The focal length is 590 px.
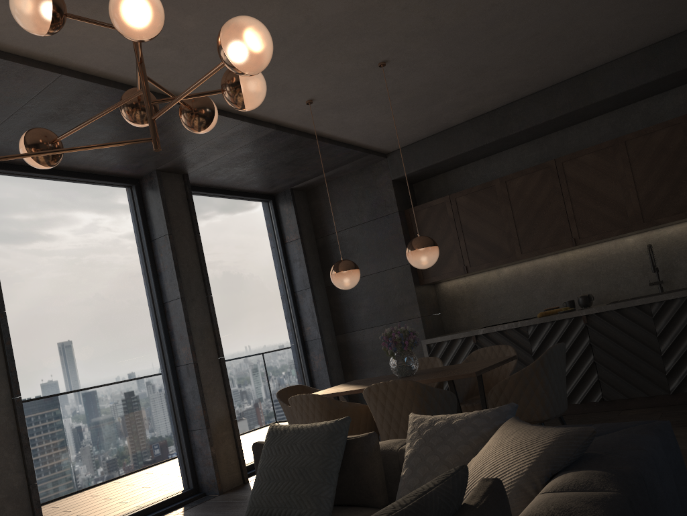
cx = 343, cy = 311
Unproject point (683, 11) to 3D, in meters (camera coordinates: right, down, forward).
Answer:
(2.60, -2.30, 4.54)

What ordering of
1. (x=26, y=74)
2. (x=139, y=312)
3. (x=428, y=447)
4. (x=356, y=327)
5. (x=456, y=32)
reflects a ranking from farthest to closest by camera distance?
(x=356, y=327), (x=139, y=312), (x=456, y=32), (x=26, y=74), (x=428, y=447)

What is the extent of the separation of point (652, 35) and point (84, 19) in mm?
4506

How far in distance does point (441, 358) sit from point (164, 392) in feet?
9.32

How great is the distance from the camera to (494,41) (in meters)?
4.37

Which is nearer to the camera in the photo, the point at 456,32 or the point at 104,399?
the point at 456,32

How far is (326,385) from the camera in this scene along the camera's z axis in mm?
6917

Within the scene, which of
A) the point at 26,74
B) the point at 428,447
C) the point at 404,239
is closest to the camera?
the point at 428,447

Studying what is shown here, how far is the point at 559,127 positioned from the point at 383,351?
9.81ft

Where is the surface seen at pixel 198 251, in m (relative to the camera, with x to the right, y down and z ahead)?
(-1.39, -0.58, 5.68)

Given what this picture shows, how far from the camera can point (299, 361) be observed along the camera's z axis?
22.9 feet

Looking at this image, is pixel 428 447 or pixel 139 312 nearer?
pixel 428 447

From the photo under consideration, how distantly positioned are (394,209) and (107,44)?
376 centimetres

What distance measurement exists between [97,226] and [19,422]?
6.15ft

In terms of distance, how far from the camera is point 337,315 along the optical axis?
7.15 metres

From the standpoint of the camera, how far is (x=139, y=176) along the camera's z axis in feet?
18.1

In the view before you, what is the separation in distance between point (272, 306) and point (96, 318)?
2.19 meters

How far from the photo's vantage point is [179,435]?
543 centimetres

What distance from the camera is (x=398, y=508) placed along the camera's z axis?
1.25 metres

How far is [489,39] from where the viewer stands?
4.33m

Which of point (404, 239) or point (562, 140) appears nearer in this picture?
point (562, 140)

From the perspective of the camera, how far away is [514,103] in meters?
5.74

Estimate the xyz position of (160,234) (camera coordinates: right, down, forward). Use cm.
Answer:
(-169, -71, 547)
